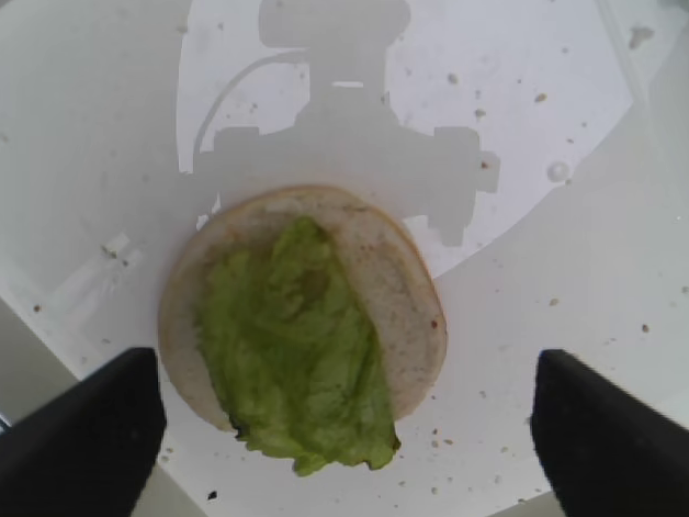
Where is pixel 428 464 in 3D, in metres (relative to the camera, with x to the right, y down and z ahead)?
(0.032, 0.078, 0.207)

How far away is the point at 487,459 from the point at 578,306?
0.070m

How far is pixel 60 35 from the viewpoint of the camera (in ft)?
0.476

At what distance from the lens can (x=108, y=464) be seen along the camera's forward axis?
97 millimetres

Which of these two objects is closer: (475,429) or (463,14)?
(463,14)

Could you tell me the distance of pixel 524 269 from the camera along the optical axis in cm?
17.3

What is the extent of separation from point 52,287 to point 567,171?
0.545ft

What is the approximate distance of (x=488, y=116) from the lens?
6.03 inches

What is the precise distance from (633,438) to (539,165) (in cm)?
9.5

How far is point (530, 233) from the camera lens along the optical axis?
0.168 metres

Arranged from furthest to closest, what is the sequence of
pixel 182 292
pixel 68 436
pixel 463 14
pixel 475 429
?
pixel 475 429
pixel 182 292
pixel 463 14
pixel 68 436

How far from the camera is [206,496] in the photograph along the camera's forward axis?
0.215 metres

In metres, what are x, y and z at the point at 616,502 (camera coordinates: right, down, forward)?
(0.044, 0.039, 0.088)

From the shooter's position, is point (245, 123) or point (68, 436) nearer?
point (68, 436)

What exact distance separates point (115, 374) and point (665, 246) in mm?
161

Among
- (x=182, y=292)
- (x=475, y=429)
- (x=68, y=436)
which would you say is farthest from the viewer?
(x=475, y=429)

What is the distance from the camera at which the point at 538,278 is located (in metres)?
0.174

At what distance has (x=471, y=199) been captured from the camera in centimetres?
16.3

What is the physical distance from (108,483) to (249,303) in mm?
59

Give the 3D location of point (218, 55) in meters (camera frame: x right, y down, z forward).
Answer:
(-0.035, -0.056, 0.147)

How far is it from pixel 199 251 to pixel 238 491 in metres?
0.107

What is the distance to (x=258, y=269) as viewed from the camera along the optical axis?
146 millimetres

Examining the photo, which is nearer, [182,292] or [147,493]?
[182,292]
